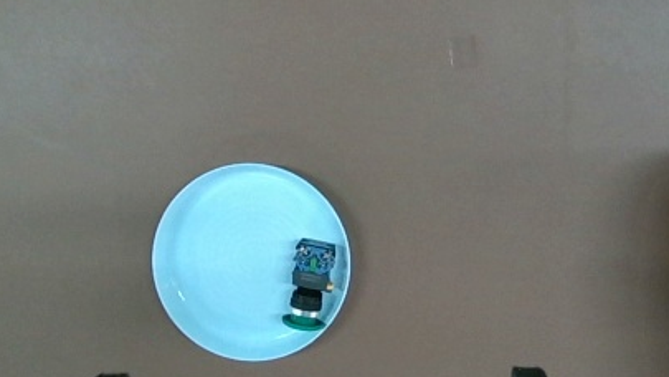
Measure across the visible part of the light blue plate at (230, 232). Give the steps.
Real size ≈ 18.2 cm
Edge pixels: (251, 164), (251, 359)
Size in the image = 359 - 164 = 195 px
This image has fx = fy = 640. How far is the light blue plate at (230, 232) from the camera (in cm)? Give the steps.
Depth = focal length * real size / size in the image = 640 * 18.2 / 195 = 59.7 cm
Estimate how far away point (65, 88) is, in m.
0.608
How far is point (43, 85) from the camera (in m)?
0.609
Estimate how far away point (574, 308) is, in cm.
59.0
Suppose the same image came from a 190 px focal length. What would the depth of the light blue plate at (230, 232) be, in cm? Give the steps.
Depth = focal length * real size / size in the image = 190 * 18.2 / 195 = 17.7 cm
